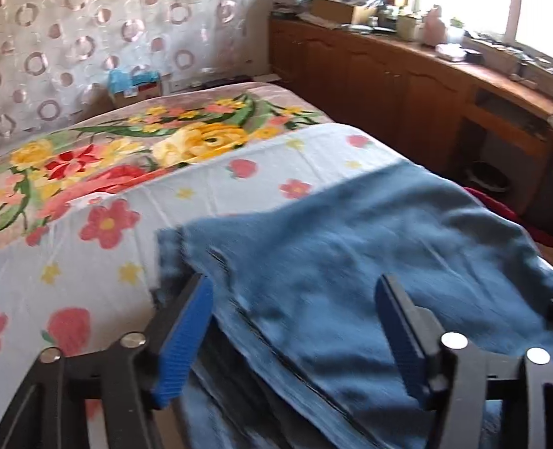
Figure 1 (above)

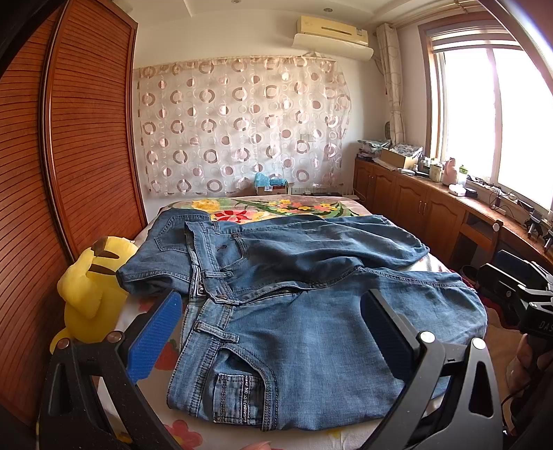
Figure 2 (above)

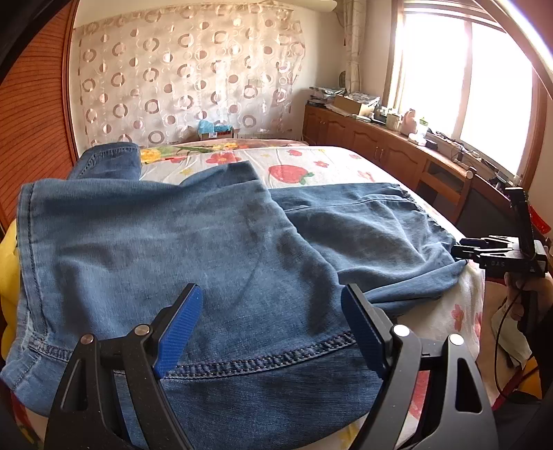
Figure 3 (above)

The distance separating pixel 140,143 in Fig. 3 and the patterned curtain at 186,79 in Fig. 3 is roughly 0.74 metres.
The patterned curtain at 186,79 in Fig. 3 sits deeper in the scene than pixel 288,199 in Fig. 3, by 1.18 metres.
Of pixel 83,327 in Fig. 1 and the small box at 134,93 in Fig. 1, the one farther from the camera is the small box at 134,93 in Fig. 1.
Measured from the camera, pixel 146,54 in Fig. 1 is 1.57 metres away.
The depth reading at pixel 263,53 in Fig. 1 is 1.93 metres.
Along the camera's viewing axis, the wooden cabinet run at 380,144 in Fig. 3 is 1.37 metres out.
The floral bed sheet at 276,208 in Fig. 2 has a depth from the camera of 1.43 metres.
